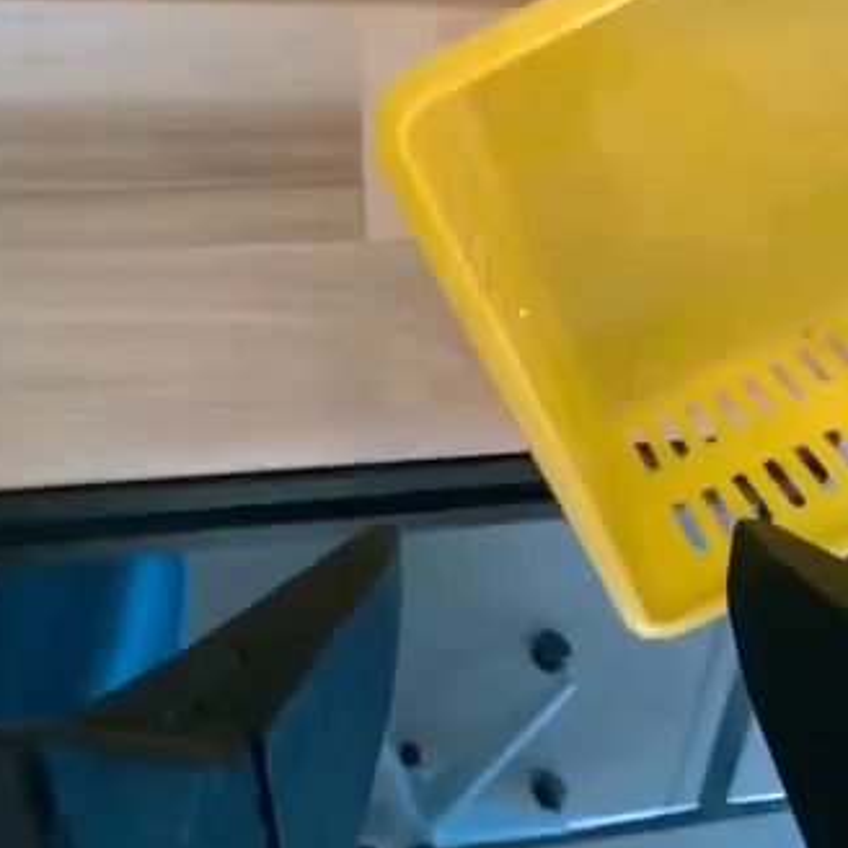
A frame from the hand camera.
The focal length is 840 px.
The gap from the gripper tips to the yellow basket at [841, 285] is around 13 centimetres.
